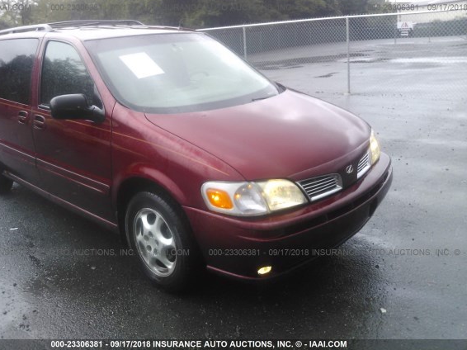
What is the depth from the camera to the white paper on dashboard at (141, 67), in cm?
383.0
